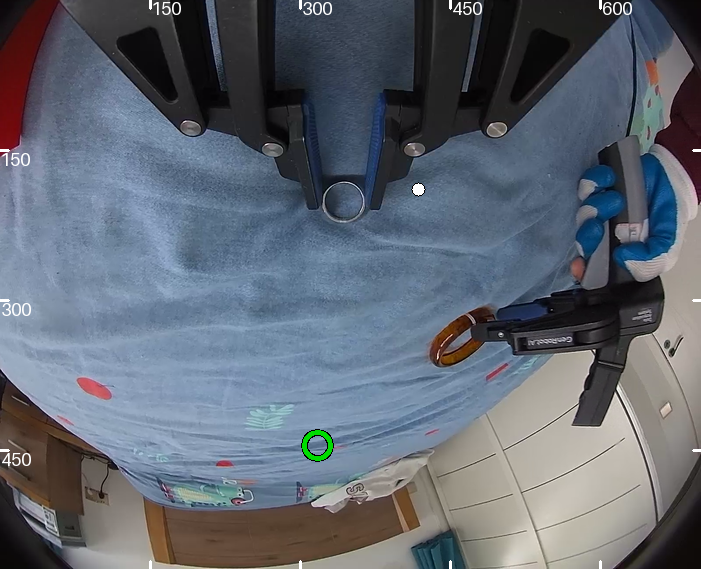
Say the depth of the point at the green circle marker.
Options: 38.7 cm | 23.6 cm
38.7 cm
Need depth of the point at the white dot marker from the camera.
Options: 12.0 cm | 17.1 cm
12.0 cm
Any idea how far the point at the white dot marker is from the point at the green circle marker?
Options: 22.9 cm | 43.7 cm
43.7 cm
